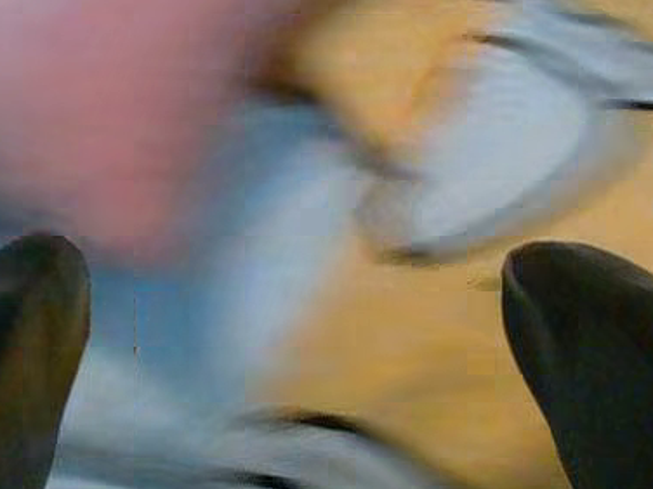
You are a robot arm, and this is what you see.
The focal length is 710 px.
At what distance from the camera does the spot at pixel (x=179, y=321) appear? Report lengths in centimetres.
31.0 centimetres
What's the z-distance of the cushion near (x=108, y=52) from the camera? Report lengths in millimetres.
273 millimetres
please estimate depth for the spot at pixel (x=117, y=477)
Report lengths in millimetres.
310 millimetres
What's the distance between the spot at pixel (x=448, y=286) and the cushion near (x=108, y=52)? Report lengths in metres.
0.162 metres
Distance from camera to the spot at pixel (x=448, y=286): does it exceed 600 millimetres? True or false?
False
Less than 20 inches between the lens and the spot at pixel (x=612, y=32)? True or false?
True
